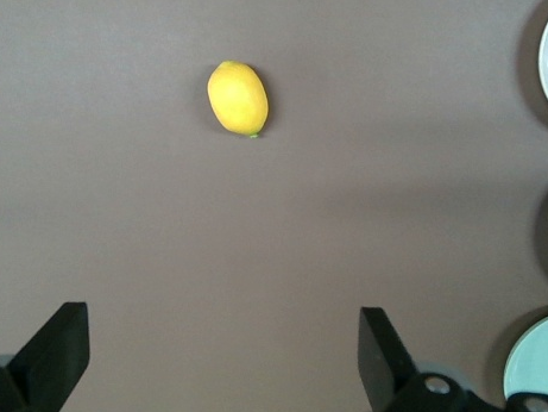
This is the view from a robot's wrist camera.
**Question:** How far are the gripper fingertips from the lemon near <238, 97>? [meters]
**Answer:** approximately 0.36 meters

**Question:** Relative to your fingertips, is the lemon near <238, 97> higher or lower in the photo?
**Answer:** higher

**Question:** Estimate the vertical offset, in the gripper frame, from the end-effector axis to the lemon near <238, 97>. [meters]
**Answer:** up: 0.10 meters

